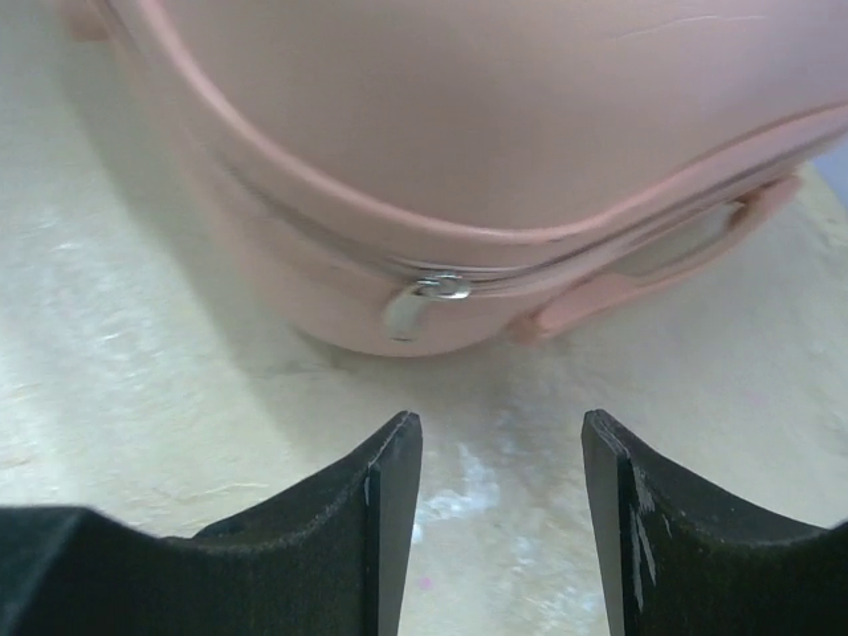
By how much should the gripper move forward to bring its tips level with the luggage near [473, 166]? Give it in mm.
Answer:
43 mm
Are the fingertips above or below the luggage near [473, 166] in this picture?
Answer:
below
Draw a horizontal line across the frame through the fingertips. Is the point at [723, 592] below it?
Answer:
yes
